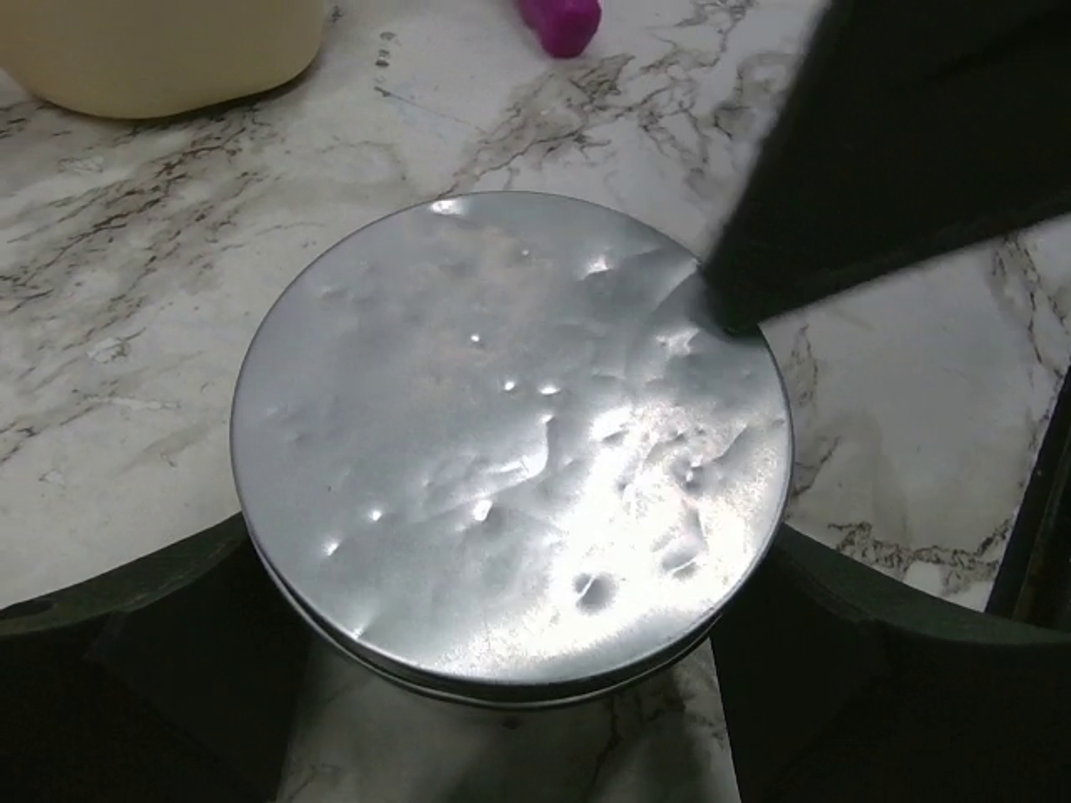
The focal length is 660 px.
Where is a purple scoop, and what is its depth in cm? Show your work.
Pixel: (556, 32)
Endpoints: (532, 29), (596, 29)
Apparent span = 596 - 532 = 64 px
Actual span ≈ 2.6 cm
Depth = focal length × actual span / apparent span = 660 × 2.6 / 64 = 26.8 cm
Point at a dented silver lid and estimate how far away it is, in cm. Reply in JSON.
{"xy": [514, 464], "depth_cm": 9.1}
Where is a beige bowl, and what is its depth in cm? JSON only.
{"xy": [131, 59], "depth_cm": 18.1}
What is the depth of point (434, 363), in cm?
9.8
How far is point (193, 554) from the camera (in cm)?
9.7
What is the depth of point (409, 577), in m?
0.082
